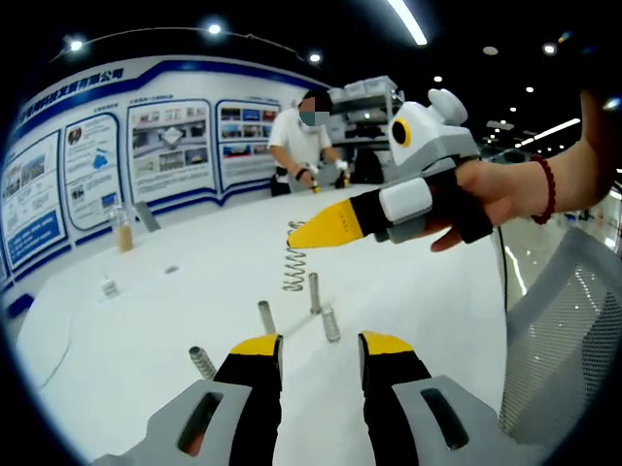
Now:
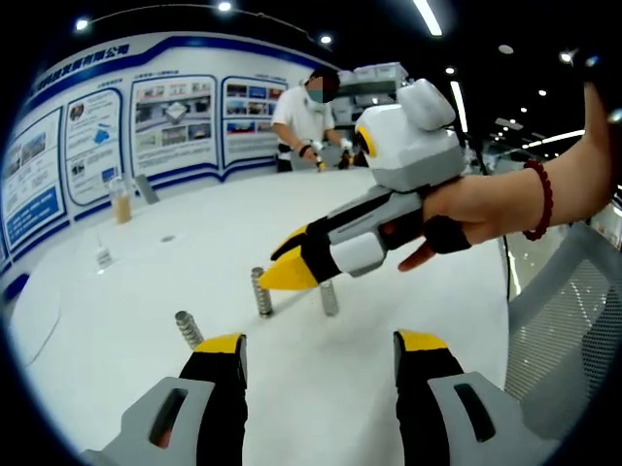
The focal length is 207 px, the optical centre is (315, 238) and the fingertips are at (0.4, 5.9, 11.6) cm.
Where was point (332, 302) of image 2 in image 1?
[334, 329]
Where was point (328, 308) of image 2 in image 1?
[331, 335]
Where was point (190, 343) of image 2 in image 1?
[203, 374]
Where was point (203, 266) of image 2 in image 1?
[209, 298]
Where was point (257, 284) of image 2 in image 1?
[263, 317]
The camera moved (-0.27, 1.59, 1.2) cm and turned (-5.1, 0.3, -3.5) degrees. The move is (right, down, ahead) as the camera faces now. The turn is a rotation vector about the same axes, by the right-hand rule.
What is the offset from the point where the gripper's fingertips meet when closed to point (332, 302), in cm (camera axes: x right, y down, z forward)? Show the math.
Match in image 1: (334, 329)
Lens distortion: small
Without the rotation = (334, 329) rotated by (5.1, -0.3, 3.5) degrees = (327, 309)
Shift in y = 309 - 302 = 7 px, too small to triangulate
Estimated depth ≈ 21.6 cm
Right of the camera ≈ 1.8 cm
Down from the camera ≈ 7.0 cm
Offset = (right, down, depth) - fingertips = (1.8, 7.0, 21.6) - (0.4, 5.9, 11.6) = (1.4, 1.1, 10.0) cm
Would closing now pinch that exact spot? no
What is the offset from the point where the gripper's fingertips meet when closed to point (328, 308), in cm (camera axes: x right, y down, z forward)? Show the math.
Match in image 1: (331, 335)
Lens distortion: small
Without the rotation = (331, 335) rotated by (5.1, -0.3, 3.5) degrees = (324, 314)
Shift in y = 314 - 308 = 6 px, too small to triangulate
Estimated depth ≈ 21.1 cm
Right of the camera ≈ 1.4 cm
Down from the camera ≈ 7.5 cm
Offset = (right, down, depth) - fingertips = (1.4, 7.5, 21.1) - (0.4, 5.9, 11.6) = (1.0, 1.6, 9.5) cm
Would closing now pinch that exact spot? no
